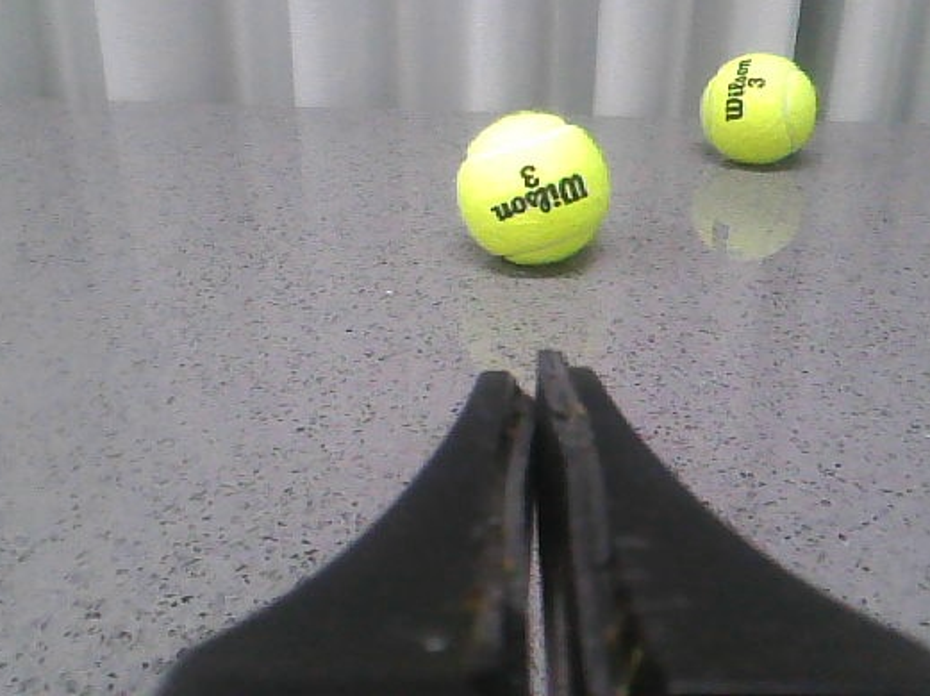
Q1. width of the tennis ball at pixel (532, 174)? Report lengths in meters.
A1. 0.066 m

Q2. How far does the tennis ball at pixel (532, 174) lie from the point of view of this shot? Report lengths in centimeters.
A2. 36.4 cm

